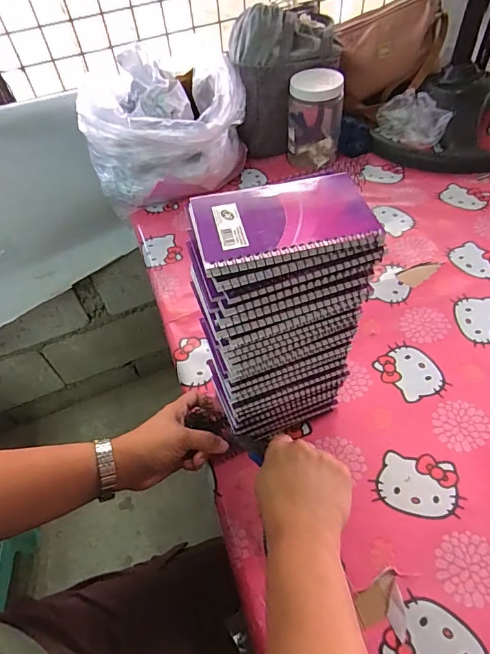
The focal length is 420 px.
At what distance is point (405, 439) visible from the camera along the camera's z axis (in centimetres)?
49.3

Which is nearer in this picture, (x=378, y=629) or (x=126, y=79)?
(x=378, y=629)

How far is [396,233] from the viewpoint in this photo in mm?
716

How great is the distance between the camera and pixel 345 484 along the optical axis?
0.376 meters

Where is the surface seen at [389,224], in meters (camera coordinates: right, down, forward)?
(0.251, -0.179, 0.725)

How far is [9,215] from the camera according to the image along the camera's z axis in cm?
89.4

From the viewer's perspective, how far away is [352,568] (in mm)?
416

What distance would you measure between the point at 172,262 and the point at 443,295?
0.436m

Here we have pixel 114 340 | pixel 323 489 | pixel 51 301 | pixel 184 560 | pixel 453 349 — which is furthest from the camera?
pixel 114 340

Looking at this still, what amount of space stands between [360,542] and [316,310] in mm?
257

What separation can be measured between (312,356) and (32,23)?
779mm

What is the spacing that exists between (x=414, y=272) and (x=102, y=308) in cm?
83.2

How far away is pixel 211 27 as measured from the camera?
32.90 inches

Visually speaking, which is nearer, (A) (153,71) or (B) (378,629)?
(B) (378,629)

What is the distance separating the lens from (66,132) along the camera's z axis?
32.56 inches

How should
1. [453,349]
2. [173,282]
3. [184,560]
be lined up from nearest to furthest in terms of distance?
1. [184,560]
2. [453,349]
3. [173,282]

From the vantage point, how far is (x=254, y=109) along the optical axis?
0.814 m

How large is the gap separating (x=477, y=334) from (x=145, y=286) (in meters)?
0.837

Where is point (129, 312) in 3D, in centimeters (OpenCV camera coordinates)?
(-33.3, -4.3, 120.4)

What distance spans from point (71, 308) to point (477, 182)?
0.987 m

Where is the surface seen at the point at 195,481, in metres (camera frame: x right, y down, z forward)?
(-0.144, 0.452, 1.216)

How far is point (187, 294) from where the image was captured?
0.669m

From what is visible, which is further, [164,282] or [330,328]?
[164,282]
